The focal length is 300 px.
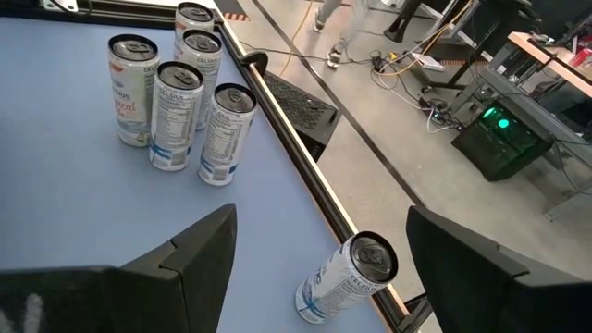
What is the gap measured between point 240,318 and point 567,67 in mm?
2591

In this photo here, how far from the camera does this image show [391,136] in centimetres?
232.0

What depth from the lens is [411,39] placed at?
3.836 metres

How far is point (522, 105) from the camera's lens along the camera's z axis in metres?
2.282

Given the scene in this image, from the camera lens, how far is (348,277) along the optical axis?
29.0cm

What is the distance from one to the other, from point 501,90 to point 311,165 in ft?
8.454

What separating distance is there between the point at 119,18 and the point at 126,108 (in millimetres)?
351

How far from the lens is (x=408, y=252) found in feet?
5.354

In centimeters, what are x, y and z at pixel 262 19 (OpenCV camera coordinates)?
(-36.2, -138.2, 279.6)

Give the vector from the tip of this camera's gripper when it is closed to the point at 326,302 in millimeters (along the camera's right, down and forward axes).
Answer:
(19, 135, 226)

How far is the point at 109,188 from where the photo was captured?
40.1 centimetres

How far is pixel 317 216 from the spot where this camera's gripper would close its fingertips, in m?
0.392

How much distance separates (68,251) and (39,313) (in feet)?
1.278

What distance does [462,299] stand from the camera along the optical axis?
0.076 metres

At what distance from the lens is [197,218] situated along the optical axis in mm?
419

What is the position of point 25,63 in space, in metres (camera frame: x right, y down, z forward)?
(-0.446, -0.168, 0.479)

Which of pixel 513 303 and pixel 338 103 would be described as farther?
pixel 338 103

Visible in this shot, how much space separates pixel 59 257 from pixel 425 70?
3328 mm

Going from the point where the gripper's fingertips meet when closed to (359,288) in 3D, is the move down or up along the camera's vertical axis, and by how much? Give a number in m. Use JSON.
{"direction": "down", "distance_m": 0.099}

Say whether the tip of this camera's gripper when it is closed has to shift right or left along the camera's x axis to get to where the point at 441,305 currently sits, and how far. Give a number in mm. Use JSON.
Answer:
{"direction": "right", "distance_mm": 30}

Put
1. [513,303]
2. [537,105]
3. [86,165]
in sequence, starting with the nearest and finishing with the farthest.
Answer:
[513,303], [86,165], [537,105]

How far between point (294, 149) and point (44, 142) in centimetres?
37.5

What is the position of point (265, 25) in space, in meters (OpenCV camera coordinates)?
(-0.330, -1.308, 2.752)

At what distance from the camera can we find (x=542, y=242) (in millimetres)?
2113

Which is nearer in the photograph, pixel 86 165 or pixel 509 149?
pixel 86 165

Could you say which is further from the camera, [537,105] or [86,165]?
[537,105]

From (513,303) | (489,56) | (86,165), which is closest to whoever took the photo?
(513,303)
